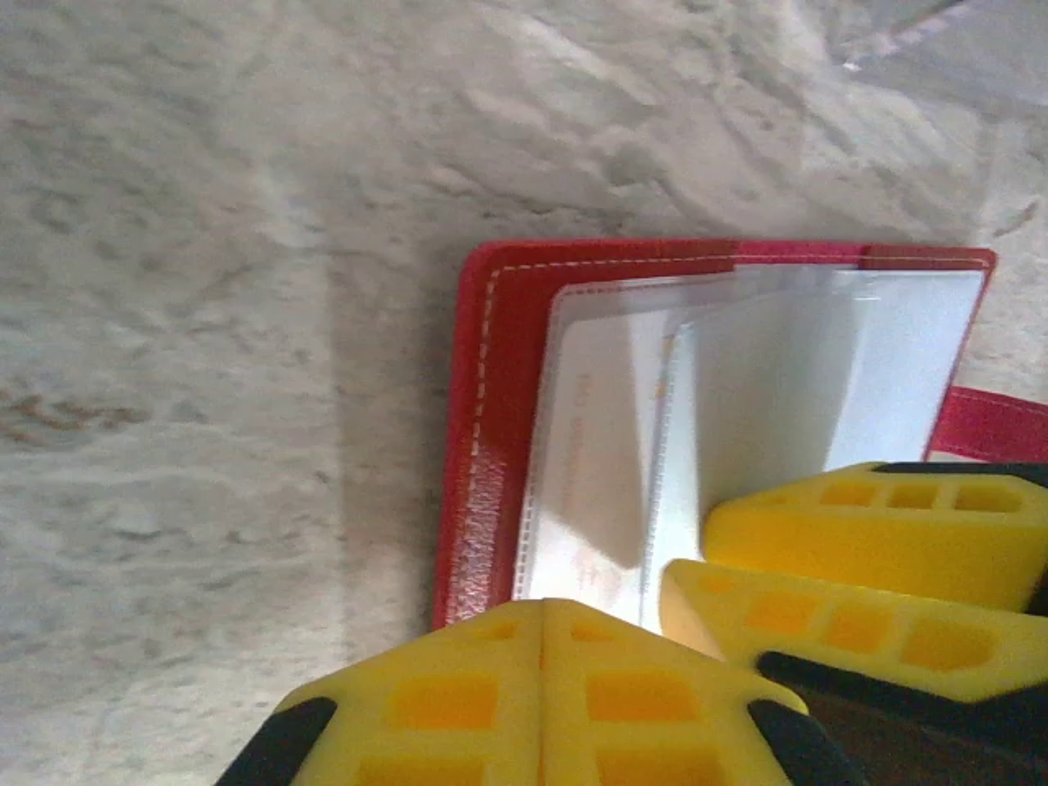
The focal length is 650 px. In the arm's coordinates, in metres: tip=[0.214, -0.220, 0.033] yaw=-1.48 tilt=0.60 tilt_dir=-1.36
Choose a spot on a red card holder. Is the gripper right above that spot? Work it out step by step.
Red card holder: pixel (511, 282)
Going straight down, the gripper lands at: (479, 571)
Error right in the image ≈ 0.007 m
Error up in the image ≈ 0.048 m
Image right, in the arm's axes = (cos(yaw), sin(yaw)) = (cos(-1.48), sin(-1.48)) = (0.091, -0.996)
Image up, in the arm's axes = (-sin(yaw), cos(yaw)) = (0.996, 0.091)
Move = error right · image right + error up · image up = 0.007 · (0.091, -0.996) + 0.048 · (0.996, 0.091) = (0.048, -0.003) m
New position = tip + move = (0.214, -0.220) + (0.048, -0.003) = (0.262, -0.223) m
Distance to move = √(0.048² + (-0.003)²) = 0.048 m
Lined up (within 0.02 m)? 0.048 ≥ 0.02, so no
